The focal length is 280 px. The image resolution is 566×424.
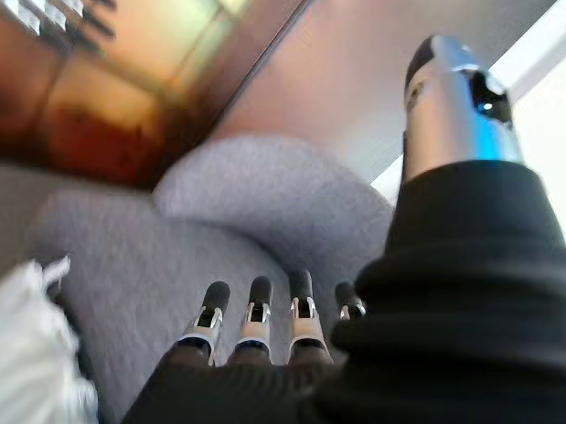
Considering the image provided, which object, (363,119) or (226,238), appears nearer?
(226,238)

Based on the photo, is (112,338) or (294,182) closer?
(112,338)

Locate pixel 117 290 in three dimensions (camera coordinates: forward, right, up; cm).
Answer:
(42.1, -24.7, -11.7)

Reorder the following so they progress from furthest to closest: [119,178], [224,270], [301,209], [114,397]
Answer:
[119,178] > [301,209] > [224,270] > [114,397]

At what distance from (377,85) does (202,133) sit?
776 mm

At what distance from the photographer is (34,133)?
0.915 metres

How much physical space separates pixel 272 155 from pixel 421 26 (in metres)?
0.681

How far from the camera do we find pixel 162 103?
110.1cm

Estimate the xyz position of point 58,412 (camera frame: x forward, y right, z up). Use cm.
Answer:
(30.5, -24.8, -22.2)

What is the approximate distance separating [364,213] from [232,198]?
0.407 meters

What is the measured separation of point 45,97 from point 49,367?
2.889ft

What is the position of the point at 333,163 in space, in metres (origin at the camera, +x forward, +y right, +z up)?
(0.880, 0.156, 0.151)

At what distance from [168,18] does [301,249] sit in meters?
0.847

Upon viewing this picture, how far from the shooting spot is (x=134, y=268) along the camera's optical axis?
0.461m

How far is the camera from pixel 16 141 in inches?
35.40

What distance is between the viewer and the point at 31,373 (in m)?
0.316

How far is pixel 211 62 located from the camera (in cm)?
110.5

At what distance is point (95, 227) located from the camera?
18.55 inches

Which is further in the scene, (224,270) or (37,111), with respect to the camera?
(37,111)

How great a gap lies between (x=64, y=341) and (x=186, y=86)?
100.0cm

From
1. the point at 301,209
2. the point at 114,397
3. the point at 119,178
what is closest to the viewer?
the point at 114,397

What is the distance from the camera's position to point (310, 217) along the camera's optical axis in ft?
2.868

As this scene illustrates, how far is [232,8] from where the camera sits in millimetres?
1009
